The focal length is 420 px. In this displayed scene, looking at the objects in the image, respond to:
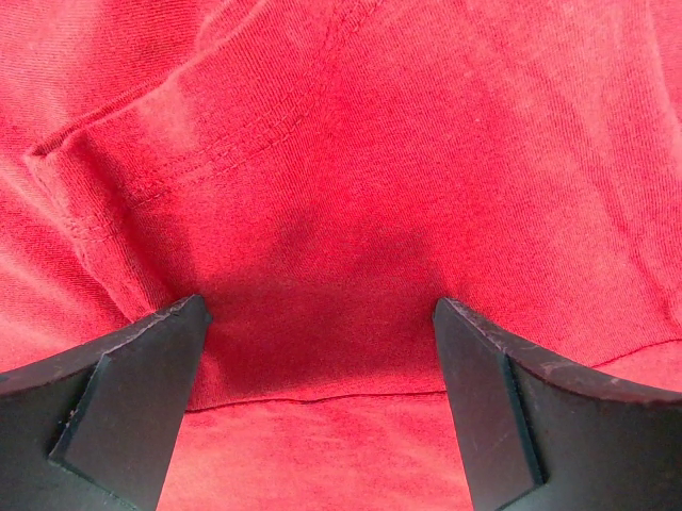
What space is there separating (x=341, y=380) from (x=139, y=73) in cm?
11.6

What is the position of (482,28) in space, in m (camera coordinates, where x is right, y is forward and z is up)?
(0.039, 0.108, 0.060)

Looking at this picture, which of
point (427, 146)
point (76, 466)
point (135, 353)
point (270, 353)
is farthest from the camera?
point (270, 353)

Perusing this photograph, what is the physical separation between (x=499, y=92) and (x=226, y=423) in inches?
5.72

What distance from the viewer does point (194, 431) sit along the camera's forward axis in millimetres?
159

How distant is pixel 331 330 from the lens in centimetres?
14.6

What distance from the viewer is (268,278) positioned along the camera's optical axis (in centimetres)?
13.5

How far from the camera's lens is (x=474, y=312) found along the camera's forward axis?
0.123 m

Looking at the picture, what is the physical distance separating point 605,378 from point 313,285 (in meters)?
0.084

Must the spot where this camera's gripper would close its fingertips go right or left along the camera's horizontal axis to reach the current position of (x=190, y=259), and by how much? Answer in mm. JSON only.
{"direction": "left", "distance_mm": 40}

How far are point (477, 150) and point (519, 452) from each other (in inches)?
3.18

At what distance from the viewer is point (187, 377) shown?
132 millimetres

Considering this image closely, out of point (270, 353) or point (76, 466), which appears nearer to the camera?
point (76, 466)

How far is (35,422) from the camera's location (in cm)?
6.7

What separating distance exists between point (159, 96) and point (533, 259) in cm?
12.2

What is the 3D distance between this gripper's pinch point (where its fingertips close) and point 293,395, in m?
0.035

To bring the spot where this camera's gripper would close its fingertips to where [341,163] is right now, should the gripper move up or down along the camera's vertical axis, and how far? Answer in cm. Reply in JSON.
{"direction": "up", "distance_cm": 4.5}

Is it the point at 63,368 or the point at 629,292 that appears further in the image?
the point at 629,292

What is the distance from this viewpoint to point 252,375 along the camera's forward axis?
0.149m

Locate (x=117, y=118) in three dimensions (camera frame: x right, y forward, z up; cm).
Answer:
(-6.0, 11.6, 4.0)

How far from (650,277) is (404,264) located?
8.2 cm

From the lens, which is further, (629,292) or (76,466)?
(629,292)

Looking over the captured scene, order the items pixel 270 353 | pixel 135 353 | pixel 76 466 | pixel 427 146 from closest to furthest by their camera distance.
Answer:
pixel 76 466, pixel 135 353, pixel 427 146, pixel 270 353

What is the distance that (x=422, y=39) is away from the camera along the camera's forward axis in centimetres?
11.0

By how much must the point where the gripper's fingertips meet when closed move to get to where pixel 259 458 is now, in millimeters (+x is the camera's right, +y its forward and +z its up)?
(-25, 21, -65)

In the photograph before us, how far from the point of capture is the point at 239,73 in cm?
11.1

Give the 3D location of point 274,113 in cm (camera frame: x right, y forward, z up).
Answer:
(-1.6, 11.5, 4.0)
